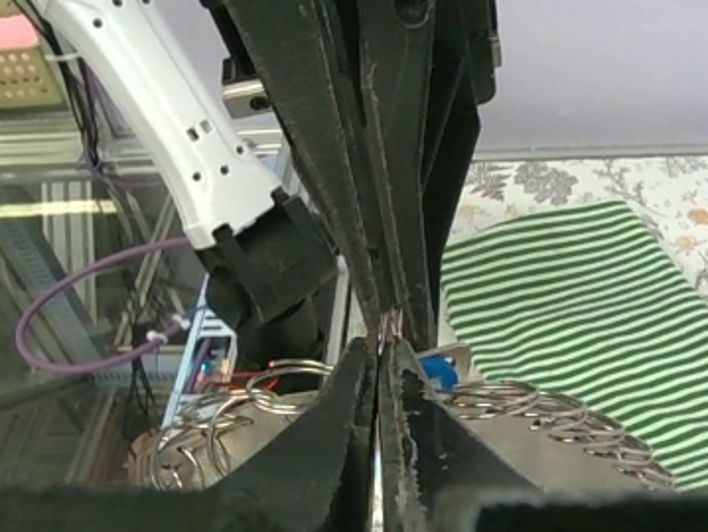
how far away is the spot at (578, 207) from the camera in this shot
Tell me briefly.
Depth: 669mm.
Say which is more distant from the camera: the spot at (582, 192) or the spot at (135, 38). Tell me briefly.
The spot at (582, 192), it's more distant.
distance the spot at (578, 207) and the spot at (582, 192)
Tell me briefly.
They're about 55mm apart.
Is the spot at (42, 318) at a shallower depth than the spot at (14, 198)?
Yes
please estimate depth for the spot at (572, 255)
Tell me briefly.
I'd say 639mm.
